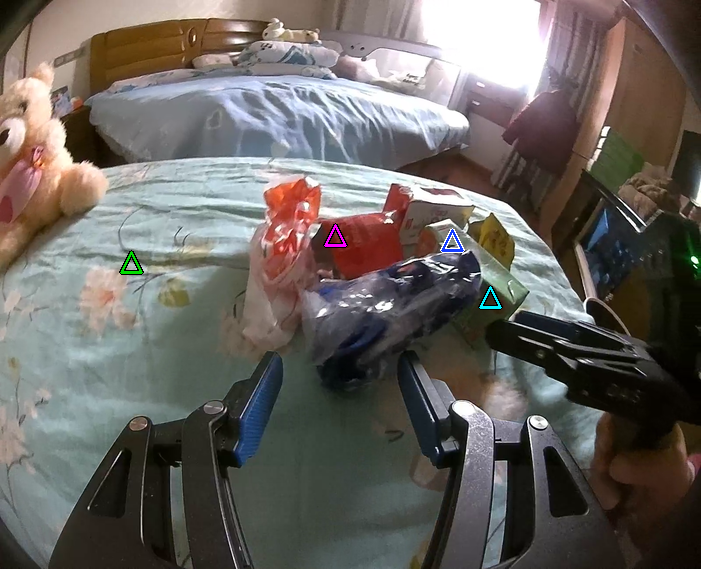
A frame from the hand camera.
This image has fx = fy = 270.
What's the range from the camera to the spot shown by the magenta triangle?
153mm
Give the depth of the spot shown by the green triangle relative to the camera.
165mm
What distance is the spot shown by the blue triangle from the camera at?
175mm
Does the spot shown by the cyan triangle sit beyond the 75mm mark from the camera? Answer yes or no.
Yes
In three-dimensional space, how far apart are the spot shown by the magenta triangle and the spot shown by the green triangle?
159mm
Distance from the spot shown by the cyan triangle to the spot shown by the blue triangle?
50mm
